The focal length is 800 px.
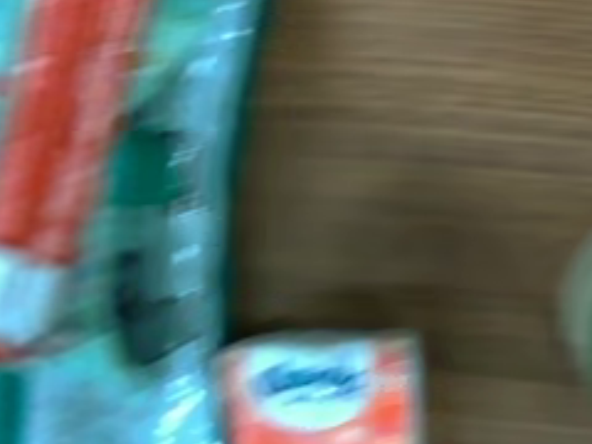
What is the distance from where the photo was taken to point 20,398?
26.0 centimetres

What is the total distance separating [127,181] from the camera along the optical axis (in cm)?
25.0

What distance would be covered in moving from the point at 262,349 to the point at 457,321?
0.060 metres

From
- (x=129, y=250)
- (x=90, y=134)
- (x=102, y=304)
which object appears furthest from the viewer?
(x=129, y=250)

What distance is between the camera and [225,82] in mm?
241

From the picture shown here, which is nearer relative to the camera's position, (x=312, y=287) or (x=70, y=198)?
(x=70, y=198)

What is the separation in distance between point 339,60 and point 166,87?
0.169 ft

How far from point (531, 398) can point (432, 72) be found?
105 mm

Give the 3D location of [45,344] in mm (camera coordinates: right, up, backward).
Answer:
(-61, -31, -214)

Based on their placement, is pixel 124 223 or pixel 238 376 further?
pixel 124 223

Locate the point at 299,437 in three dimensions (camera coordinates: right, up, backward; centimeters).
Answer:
(0.2, -6.0, -22.4)

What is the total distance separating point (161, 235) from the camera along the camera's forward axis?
0.245 metres

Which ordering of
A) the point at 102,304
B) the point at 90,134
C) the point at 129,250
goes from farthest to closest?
the point at 129,250
the point at 102,304
the point at 90,134

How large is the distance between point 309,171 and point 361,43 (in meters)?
0.042

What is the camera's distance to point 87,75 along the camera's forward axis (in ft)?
0.680

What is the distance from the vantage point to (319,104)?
25.1 centimetres

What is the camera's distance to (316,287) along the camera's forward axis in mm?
252

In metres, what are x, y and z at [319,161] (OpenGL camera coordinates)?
(0.008, 0.018, -0.251)

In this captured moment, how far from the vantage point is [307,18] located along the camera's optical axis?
9.89 inches

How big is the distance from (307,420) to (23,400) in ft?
0.303

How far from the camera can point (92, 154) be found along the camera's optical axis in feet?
0.680

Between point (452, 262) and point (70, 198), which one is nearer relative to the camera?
point (70, 198)

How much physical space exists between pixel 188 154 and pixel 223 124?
0.013 metres
